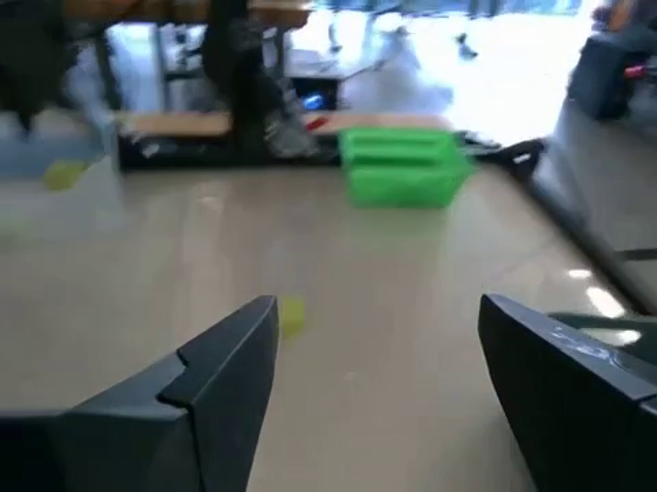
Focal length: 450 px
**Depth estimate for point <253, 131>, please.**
I'd estimate 58.6 cm.

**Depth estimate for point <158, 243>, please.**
I'd estimate 46.3 cm.

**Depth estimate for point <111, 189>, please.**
I'd estimate 46.2 cm.

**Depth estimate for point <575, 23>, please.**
I'd estimate 388.4 cm.

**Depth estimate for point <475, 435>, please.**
I'd estimate 31.8 cm.

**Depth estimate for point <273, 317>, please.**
I'd estimate 9.7 cm.

